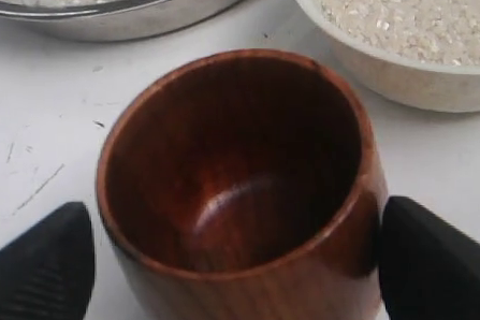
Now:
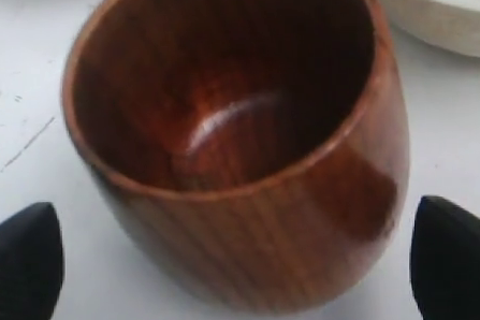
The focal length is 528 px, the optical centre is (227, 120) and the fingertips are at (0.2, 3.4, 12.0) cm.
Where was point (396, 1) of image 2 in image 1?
[362, 64]
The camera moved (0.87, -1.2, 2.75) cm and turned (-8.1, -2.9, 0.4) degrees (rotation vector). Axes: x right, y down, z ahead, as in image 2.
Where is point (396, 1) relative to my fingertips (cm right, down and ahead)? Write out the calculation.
In image 1: (362, 64)
Lens distortion: small
Without the rotation = (362, 64) rotated by (8.1, 2.9, -0.4) degrees = (394, -16)
Parallax in y = -16 - 1 = -17 px
Pixels from centre = -16 - 120 = -136 px
Depth = (focal length * move down - pixels from centre * move ahead) / parallax = (528 * (-1.2) - (-136) * 2.75) / (-17) = (-633.6 - (-374)) / (-17) = -259.6 / (-17) = 15.3 cm
Right of the camera = (x - centre x) * depth / focal length = (396 - 227) * 15.3 / 528 = 4.9 cm
Down from the camera = (y - centre y) * depth / focal length = (1 - 120) * 15.3 / 528 = -3.4 cm
Offset = (right, down, depth) - fingertips = (4.9, -3.4, 15.3) - (0.2, 3.4, 12.0) = (4.7, -6.8, 3.3) cm
Between the fingers? no
